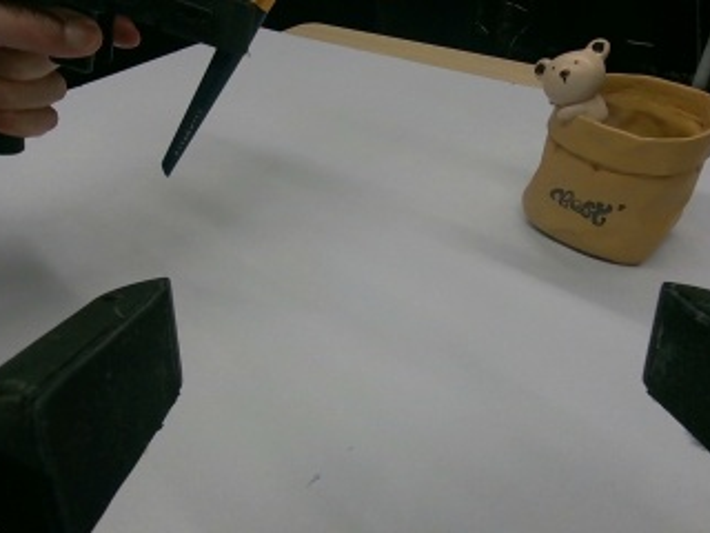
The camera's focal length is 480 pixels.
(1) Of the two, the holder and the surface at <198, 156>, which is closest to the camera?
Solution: the holder
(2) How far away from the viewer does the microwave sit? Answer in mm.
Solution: no microwave in this image
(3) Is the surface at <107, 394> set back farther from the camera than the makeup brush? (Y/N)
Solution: no makeup brush in view
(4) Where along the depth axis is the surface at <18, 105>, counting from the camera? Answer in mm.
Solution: 234 millimetres
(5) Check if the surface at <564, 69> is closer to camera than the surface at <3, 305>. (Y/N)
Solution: Y
